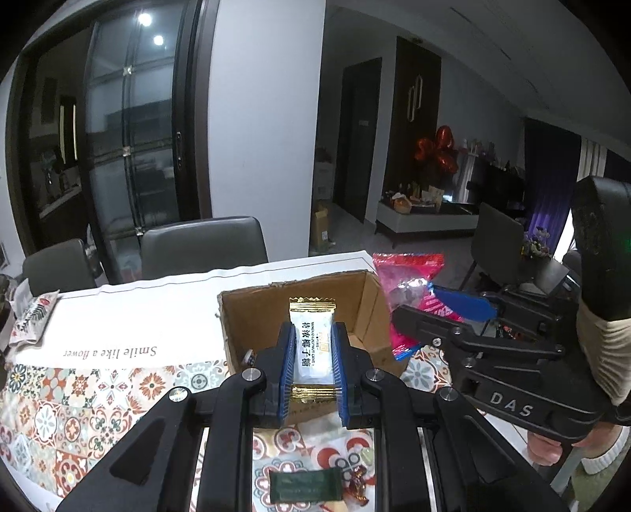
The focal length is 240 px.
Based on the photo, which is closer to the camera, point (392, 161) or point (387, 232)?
point (392, 161)

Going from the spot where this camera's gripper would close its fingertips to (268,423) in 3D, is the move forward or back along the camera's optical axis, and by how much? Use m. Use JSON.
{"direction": "back", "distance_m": 0.065}

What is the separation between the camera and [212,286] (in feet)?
1.85

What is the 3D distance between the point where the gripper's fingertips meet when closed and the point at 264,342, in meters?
0.28

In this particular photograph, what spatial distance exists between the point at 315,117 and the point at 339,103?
7.572 ft

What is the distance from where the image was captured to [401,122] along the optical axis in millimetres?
2055

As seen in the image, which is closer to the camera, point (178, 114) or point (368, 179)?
point (178, 114)

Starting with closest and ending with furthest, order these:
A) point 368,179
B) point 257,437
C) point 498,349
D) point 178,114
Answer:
1. point 498,349
2. point 257,437
3. point 178,114
4. point 368,179

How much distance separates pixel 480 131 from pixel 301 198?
3.03 metres

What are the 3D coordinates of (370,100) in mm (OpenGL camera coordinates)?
(680, 1974, -2299)

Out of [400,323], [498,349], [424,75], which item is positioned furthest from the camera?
[424,75]

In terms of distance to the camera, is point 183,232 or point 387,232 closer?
point 183,232

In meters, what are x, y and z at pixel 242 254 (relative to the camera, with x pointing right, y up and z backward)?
(-0.198, 0.039, -0.669)

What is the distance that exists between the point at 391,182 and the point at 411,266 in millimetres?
2565

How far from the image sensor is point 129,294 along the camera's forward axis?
497mm

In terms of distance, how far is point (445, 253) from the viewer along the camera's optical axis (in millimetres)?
2430

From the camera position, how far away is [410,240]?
260.0 centimetres

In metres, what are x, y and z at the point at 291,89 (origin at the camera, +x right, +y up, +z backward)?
(-0.112, 0.951, -1.039)

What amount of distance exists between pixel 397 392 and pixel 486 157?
391.7 centimetres

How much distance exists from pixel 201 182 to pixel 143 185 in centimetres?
39.5

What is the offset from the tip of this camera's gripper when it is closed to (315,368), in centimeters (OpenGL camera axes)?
(0.2, -1.5, 1.8)

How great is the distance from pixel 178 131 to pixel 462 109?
3144mm

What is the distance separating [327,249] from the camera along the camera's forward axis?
5.732 ft

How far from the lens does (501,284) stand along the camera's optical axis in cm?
120.1

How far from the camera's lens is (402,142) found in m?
2.18

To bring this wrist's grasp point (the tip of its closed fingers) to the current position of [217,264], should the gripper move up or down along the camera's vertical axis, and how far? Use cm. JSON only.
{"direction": "up", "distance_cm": 4.4}

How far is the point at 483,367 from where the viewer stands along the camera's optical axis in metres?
0.08
